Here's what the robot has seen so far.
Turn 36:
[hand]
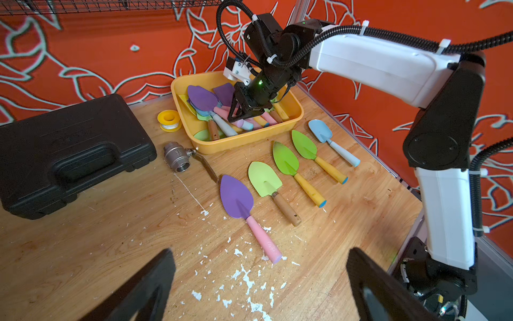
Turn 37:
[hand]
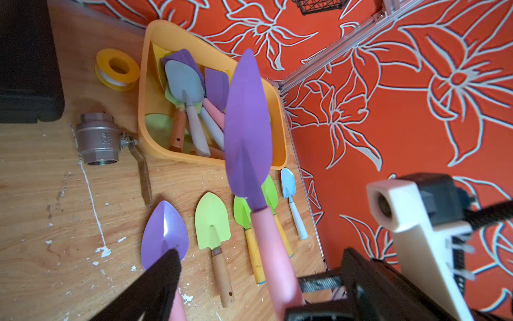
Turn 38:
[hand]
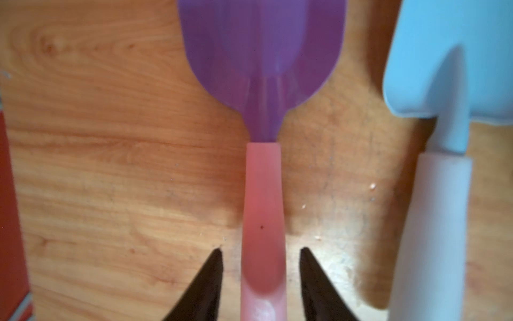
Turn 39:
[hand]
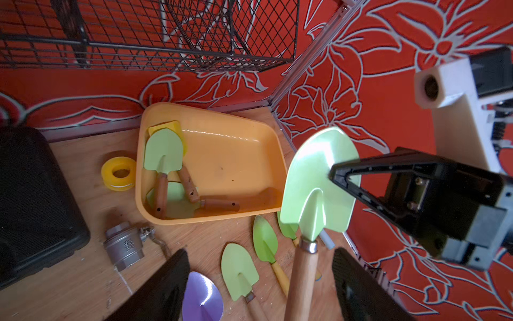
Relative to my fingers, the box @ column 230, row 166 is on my left.
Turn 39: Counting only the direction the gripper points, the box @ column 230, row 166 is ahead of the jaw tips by 0.369 metres.
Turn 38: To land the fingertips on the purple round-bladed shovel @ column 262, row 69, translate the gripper 0.001 metres to the right, 0.083 metres up and 0.035 metres forward.
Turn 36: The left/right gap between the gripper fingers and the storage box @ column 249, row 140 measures 0.026 metres to the left.
